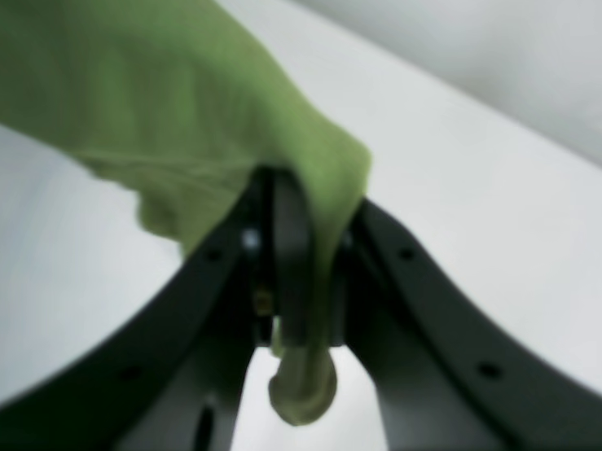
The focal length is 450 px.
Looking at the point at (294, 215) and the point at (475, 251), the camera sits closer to the point at (294, 215).
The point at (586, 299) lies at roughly 0.375m from the camera.
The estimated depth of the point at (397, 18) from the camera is 0.453m.
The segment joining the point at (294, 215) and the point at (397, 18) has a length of 0.428m.
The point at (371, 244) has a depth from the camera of 0.088m.
